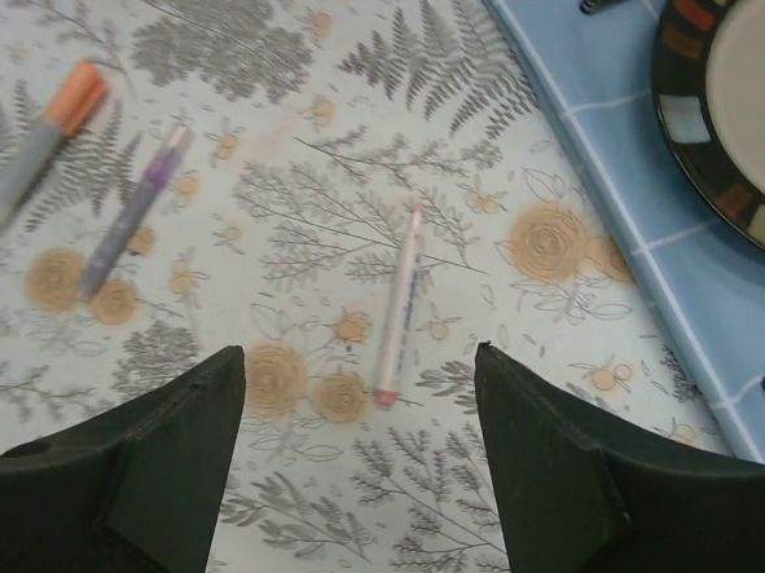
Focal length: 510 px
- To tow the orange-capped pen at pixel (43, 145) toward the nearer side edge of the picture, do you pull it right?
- no
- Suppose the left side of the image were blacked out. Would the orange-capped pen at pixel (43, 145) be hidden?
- yes
